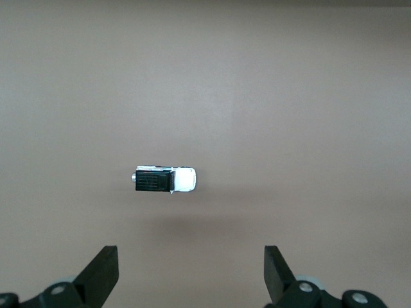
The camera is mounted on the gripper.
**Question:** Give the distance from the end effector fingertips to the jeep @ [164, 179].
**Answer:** approximately 0.349 m

